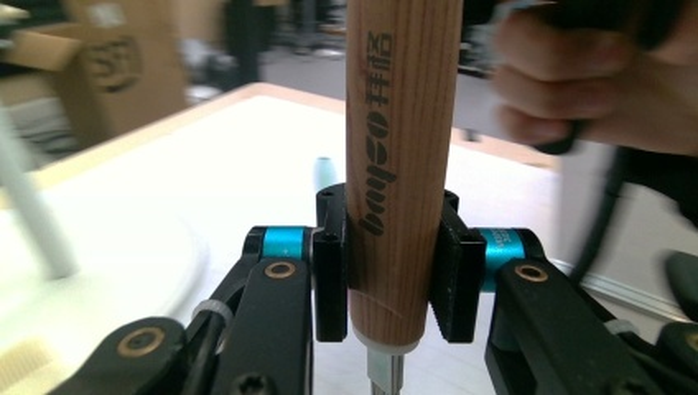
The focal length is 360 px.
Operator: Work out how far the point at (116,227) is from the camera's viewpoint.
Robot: Around 32.7 cm.
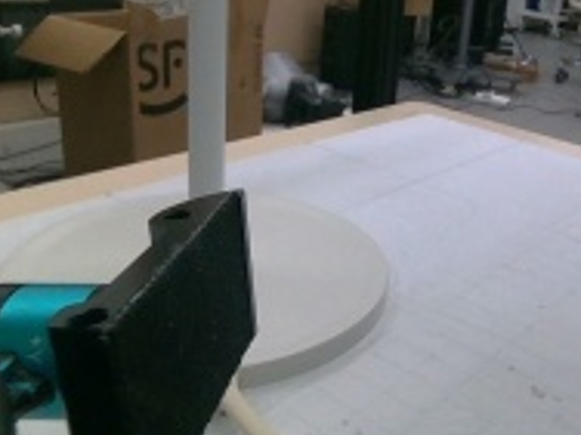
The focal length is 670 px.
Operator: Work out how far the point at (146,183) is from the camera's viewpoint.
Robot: Around 54.7 cm.
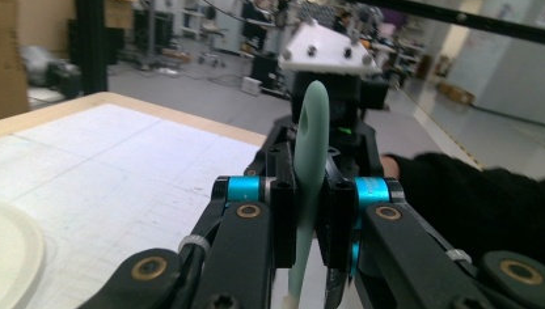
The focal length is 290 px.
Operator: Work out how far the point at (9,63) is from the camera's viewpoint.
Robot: Around 146.0 cm.
